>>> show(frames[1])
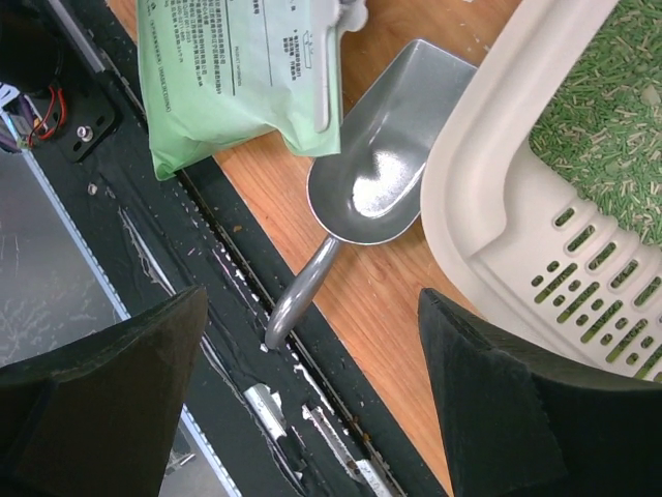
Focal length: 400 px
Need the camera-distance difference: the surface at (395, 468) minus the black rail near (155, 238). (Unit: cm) -5.0 cm
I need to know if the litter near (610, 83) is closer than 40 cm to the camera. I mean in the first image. yes
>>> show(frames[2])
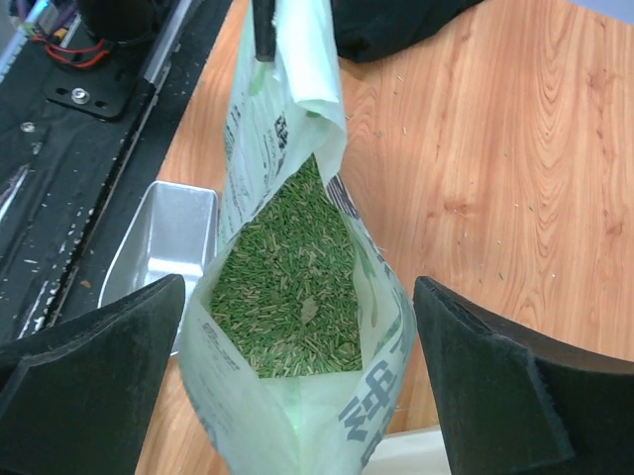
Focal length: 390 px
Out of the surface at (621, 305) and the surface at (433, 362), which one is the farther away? the surface at (621, 305)
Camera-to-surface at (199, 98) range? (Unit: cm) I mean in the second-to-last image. 27.4 cm
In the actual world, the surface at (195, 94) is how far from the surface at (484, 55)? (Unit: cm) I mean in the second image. 32.8 cm
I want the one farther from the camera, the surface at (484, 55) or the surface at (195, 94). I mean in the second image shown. the surface at (484, 55)
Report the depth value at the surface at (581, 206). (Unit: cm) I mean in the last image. 41.3 cm
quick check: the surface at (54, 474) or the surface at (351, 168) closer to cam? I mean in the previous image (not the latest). the surface at (54, 474)
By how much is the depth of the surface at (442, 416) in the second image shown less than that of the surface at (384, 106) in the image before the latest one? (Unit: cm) 16.3 cm
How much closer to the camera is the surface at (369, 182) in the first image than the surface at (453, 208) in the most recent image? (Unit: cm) 8.9 cm
